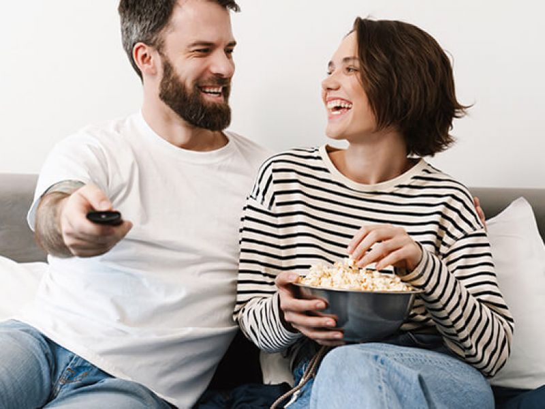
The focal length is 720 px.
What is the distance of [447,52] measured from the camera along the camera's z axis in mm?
1890

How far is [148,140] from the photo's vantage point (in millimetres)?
1716

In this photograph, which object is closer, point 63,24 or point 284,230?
point 284,230

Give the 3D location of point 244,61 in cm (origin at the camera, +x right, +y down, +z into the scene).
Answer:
(-8, -43, 214)

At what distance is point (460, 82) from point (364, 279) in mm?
1036

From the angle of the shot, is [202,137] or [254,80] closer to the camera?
[202,137]

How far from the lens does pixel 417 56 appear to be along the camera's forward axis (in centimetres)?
163

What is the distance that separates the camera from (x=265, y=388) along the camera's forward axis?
164cm

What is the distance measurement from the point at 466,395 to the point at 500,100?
107 cm

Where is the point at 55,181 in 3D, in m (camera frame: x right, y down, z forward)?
(-0.44, -0.05, 1.44)

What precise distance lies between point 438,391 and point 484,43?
3.91ft

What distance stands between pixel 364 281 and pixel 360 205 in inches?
14.7

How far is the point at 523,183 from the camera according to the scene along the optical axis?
2.16 meters

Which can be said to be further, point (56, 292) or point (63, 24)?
point (63, 24)

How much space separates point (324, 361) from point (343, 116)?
583 mm

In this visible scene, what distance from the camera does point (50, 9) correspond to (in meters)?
2.21

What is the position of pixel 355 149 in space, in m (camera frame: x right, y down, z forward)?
(0.20, -0.13, 1.68)

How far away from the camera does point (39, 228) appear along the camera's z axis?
1.32 m

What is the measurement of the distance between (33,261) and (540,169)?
4.99 feet

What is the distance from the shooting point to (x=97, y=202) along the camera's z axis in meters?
1.16

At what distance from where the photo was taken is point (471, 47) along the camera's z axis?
2109mm
